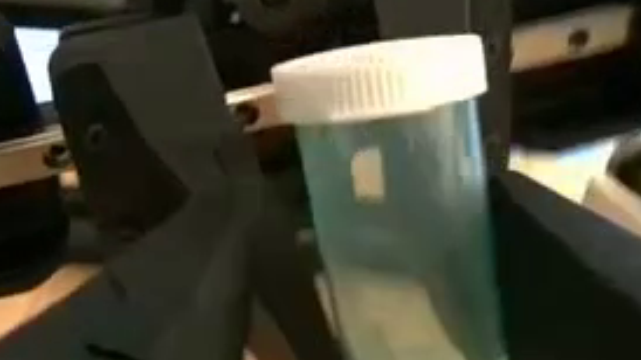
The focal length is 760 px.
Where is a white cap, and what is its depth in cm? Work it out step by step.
Location: (380, 80)
Edge pixels: (276, 95), (485, 65)
Size in the image = √((485 − 276)² + (95 − 65)²) = 211 px
Physical size ≈ 2.6 cm
Depth = focal length × physical size / size in the image = 760 × 2.6 / 211 = 9.4 cm
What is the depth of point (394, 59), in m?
0.09
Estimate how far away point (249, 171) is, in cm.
14.0
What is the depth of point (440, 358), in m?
0.09
